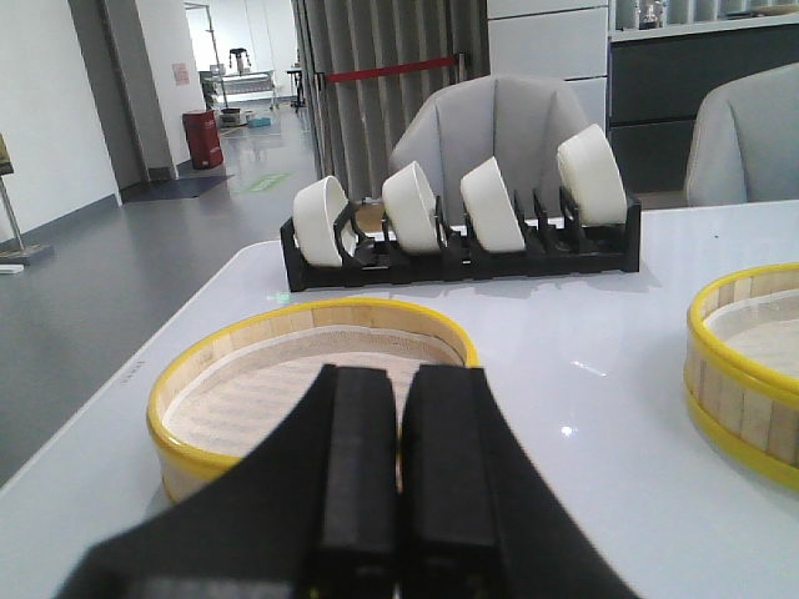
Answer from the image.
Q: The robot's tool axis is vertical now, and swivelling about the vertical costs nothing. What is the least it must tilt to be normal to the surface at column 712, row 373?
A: 87 degrees
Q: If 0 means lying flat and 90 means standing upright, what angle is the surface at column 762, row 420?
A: 90 degrees
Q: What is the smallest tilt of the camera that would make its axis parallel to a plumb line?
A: 67 degrees
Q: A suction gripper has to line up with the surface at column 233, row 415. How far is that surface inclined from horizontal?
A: 1 degree
